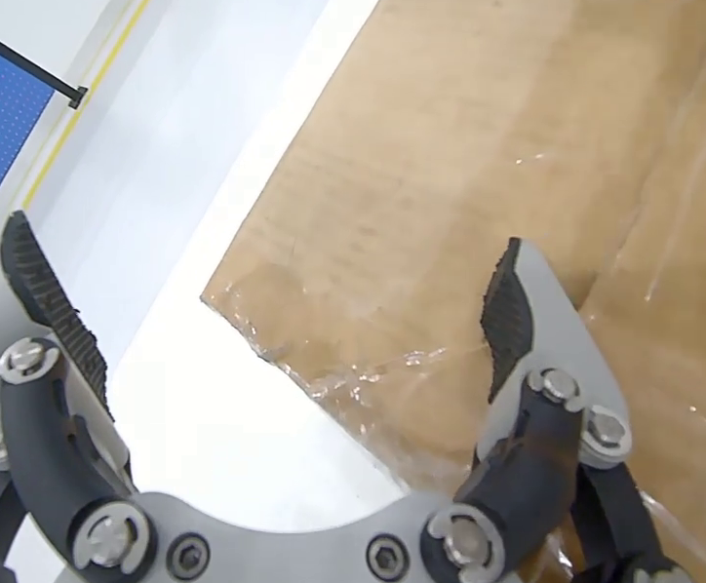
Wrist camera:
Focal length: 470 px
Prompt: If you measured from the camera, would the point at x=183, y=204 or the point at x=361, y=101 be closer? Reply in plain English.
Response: The point at x=361, y=101.

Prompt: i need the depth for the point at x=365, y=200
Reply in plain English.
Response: Around 0.160 m.

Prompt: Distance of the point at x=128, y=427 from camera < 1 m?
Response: yes

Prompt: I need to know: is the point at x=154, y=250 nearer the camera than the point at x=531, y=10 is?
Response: no

